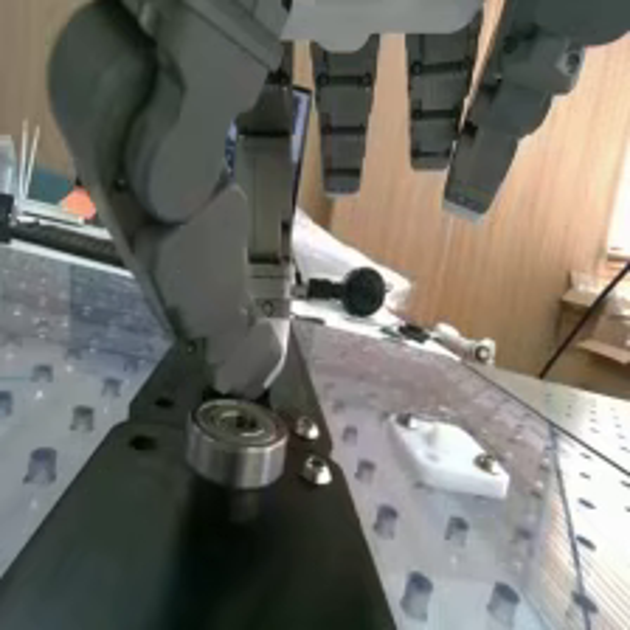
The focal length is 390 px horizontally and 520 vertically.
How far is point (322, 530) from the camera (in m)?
0.093
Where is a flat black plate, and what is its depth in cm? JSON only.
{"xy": [184, 563], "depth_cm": 7.3}
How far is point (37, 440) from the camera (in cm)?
11.0
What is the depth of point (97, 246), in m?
0.809
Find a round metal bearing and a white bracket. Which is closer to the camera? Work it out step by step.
Round metal bearing: at (237, 448), depth ≈ 8.3 cm
White bracket: at (454, 459), depth ≈ 15.2 cm
Depths: 8.3 < 15.2
Closer: round metal bearing
